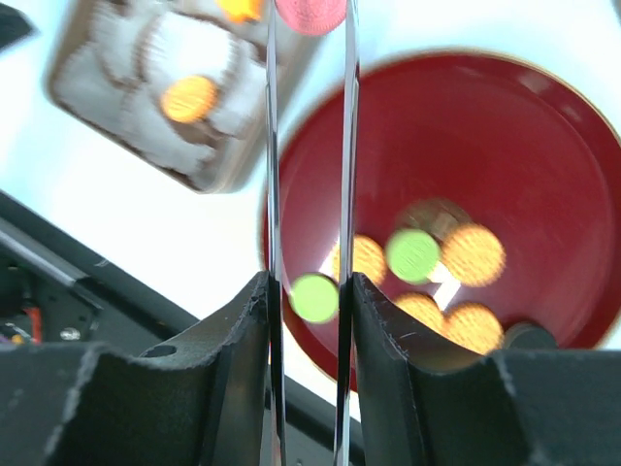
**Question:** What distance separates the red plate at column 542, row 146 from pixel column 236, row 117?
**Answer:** Approximately 25.9 cm.

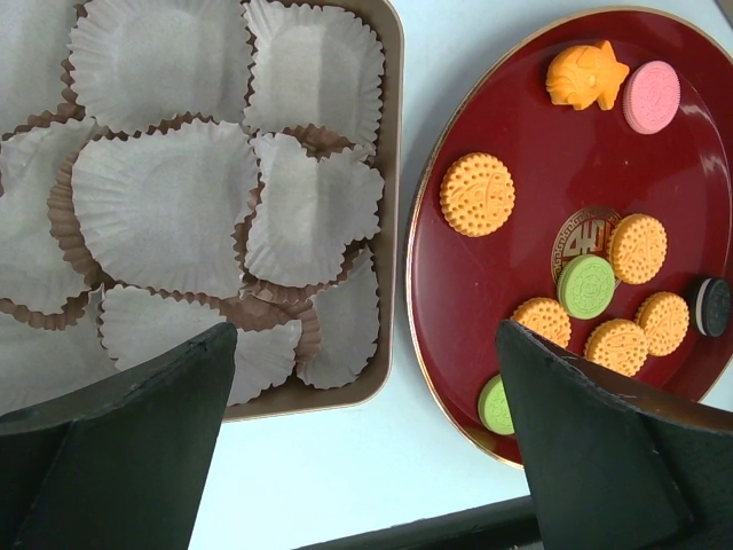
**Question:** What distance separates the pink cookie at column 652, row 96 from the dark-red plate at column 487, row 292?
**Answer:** Approximately 17.1 cm.

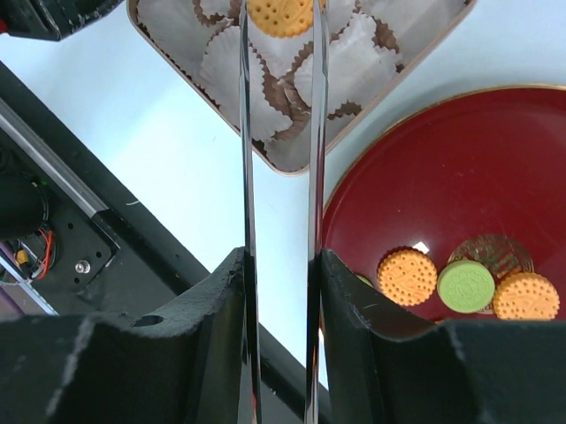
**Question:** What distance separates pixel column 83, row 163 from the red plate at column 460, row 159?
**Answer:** Approximately 35.1 cm.

